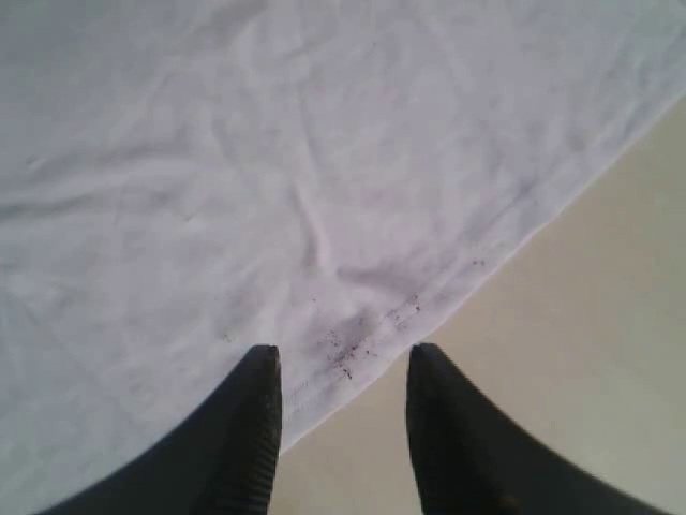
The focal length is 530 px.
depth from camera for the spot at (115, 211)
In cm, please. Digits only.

24.4

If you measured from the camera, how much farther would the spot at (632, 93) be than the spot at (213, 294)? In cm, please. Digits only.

4.1

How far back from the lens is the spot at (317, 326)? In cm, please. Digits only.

26.0

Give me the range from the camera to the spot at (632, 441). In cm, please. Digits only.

29.4

